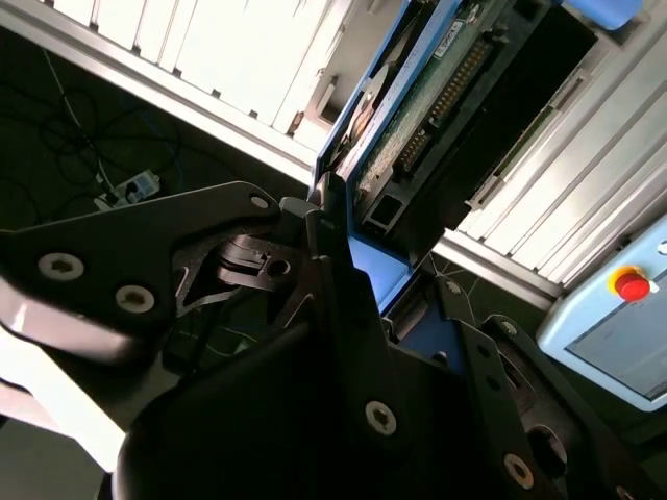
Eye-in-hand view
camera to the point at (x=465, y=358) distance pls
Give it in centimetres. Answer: Roughly 9.2 centimetres.
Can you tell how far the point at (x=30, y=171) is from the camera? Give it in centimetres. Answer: About 133.3 centimetres.
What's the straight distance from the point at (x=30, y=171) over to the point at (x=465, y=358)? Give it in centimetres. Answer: Somewhere around 162.7 centimetres.
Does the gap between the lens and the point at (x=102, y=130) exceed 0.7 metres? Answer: Yes.
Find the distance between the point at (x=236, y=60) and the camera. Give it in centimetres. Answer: The point at (x=236, y=60) sits about 37.9 centimetres away.
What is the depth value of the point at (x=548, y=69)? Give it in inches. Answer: Roughly 4.3 inches from the viewpoint.
